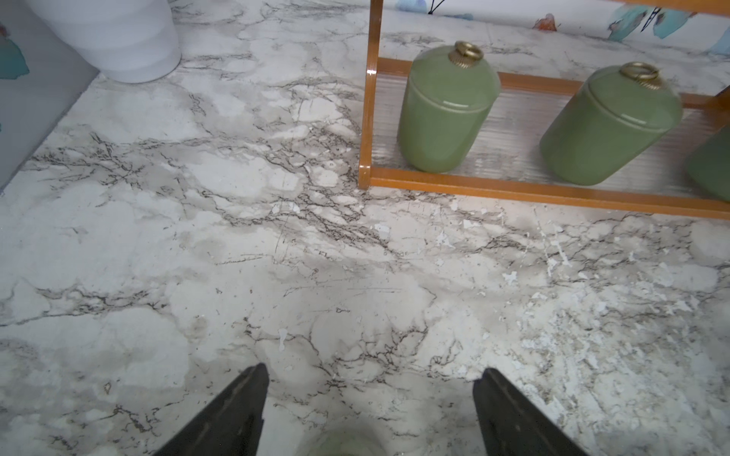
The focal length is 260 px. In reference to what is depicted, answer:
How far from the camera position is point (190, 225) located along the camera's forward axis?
230mm

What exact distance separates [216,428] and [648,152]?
477 mm

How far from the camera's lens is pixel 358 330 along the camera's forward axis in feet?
0.667

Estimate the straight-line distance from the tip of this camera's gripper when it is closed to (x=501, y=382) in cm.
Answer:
4.5

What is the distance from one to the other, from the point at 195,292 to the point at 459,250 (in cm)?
22.9

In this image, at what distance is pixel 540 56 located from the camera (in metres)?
0.401

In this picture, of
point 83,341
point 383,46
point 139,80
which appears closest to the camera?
point 83,341

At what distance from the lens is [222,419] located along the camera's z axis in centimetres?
6.8

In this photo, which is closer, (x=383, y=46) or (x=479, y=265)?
(x=479, y=265)

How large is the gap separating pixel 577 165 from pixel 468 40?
0.918ft

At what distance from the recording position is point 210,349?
0.189 m

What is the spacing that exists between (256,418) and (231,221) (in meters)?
0.185

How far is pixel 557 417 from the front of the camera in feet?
0.617

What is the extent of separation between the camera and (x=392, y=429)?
17.7 cm

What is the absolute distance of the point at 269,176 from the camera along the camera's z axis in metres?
0.260

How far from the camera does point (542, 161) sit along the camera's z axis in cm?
29.1

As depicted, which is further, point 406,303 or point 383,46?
point 383,46

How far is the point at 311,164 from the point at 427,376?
0.699 feet

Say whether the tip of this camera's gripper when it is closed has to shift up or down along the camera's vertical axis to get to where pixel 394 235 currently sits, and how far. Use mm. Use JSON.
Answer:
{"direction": "up", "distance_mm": 48}

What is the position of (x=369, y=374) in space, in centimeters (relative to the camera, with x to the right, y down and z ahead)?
(0.1, 9.9, 19.0)

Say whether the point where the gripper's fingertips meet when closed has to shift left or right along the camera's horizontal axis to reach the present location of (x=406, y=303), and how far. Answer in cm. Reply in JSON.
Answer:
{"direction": "right", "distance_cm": 3.1}

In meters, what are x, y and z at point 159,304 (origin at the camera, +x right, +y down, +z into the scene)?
(-0.164, 0.053, 0.200)

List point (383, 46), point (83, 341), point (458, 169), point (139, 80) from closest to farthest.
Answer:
point (83, 341), point (458, 169), point (139, 80), point (383, 46)

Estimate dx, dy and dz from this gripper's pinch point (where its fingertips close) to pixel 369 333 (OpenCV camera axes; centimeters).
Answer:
(0.1, 2.5, 10.8)

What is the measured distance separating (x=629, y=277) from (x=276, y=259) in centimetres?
33.0

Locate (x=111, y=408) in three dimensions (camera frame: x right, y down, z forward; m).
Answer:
(-0.171, 0.110, 0.170)

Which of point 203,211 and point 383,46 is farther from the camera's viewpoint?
point 383,46
